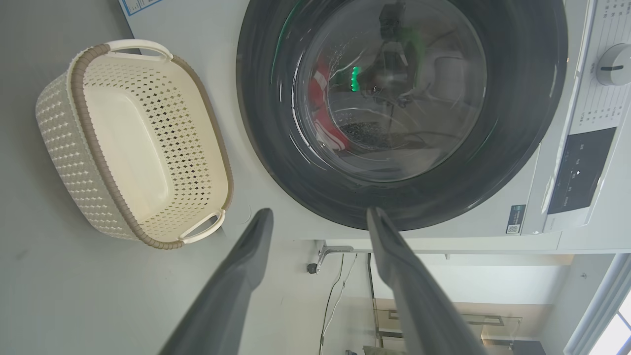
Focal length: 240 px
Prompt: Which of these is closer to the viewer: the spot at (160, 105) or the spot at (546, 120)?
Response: spot at (546, 120)

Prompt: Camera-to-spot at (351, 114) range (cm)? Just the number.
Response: 42.6

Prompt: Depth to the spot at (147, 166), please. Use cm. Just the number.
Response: 43.0

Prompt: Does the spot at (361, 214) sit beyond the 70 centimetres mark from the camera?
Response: No.

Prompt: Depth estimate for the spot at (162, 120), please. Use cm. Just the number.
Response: 42.7

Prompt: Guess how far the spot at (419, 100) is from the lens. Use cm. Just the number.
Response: 38.1

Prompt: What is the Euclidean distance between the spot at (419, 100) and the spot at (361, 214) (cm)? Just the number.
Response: 21.0

